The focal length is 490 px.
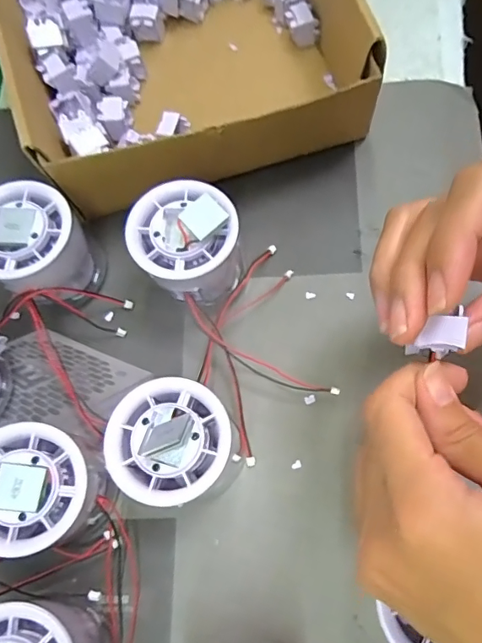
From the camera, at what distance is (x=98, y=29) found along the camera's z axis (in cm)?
37.0

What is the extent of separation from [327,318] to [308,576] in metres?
0.14

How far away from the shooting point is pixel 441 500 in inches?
5.20

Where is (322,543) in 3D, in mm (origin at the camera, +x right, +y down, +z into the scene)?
(44, 118, 245)

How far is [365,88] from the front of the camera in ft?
0.92

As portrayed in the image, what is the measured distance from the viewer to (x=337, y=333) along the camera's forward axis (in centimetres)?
28.5

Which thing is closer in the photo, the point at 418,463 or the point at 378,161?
the point at 418,463

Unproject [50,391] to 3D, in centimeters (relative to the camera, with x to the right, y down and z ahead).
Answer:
(-10.9, 4.3, 30.1)

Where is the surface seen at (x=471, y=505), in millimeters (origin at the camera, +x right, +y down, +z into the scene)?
(67, 54, 131)

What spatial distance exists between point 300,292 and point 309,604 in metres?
0.17

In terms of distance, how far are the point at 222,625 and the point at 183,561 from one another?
37 millimetres

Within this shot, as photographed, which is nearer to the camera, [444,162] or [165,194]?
[165,194]

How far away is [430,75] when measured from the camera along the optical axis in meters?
0.34

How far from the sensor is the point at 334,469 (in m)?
0.26

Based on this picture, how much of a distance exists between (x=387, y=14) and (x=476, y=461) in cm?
34.4

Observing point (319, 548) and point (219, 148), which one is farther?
point (219, 148)

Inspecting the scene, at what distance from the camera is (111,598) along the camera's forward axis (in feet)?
0.83

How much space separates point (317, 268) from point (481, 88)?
2.712 ft

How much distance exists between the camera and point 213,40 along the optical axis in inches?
15.06

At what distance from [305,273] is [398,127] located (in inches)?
4.98

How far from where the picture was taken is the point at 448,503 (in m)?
0.13

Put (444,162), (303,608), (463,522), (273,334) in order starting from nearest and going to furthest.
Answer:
1. (463,522)
2. (303,608)
3. (273,334)
4. (444,162)

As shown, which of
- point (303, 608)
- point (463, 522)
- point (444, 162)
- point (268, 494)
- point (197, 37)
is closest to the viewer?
point (463, 522)
